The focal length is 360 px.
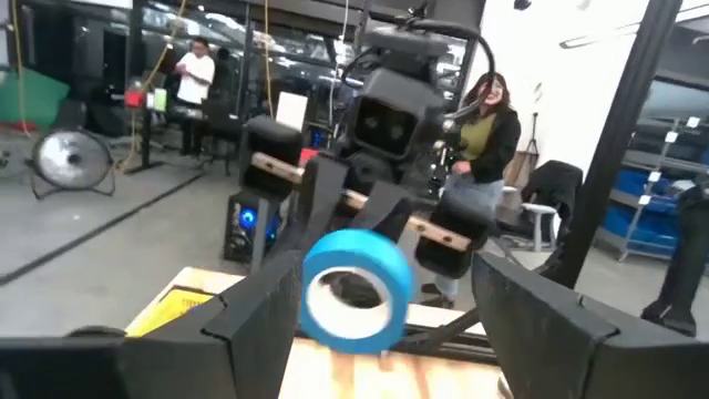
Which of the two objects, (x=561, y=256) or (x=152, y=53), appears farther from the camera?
(x=152, y=53)

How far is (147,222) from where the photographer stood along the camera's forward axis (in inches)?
117.99

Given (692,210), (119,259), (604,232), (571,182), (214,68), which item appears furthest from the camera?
(604,232)

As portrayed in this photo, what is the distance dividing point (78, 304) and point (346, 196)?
7.439 ft

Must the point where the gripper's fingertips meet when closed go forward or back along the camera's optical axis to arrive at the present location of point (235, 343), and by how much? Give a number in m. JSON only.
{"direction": "back", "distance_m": 0.050}

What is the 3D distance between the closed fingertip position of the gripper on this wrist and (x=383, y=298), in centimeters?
7.9

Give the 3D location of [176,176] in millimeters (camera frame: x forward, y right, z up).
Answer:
(4384, -2212, 321)

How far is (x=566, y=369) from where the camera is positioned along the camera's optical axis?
66 millimetres

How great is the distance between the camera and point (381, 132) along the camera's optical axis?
24.6cm

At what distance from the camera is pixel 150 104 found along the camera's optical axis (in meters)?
3.979

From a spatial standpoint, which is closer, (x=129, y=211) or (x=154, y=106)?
(x=129, y=211)

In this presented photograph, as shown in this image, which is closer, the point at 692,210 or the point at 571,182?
the point at 692,210

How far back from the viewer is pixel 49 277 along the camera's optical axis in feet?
6.746

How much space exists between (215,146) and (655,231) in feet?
18.056

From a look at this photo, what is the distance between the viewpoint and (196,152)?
4640 mm

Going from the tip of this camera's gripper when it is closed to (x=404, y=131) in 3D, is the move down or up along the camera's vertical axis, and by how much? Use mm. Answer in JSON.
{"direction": "up", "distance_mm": 67}

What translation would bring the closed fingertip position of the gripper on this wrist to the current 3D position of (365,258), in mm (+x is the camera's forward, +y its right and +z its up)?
(61, -6, -7)

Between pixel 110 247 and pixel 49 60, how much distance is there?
3.147 metres

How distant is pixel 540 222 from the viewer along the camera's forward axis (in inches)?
107.27

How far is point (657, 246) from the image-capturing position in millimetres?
4262

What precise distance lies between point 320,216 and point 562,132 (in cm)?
426.5

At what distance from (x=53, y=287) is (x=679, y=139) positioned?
580.3 centimetres

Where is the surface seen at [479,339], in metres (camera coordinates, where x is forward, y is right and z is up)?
(0.754, 0.258, -0.289)

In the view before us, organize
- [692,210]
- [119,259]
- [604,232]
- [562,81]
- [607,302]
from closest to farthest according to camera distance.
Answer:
[692,210] → [119,259] → [607,302] → [562,81] → [604,232]

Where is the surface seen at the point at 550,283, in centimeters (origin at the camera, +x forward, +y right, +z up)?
(8.3, 4.5, -1.9)

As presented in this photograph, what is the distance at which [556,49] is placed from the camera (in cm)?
390.4

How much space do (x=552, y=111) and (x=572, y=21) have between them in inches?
37.44
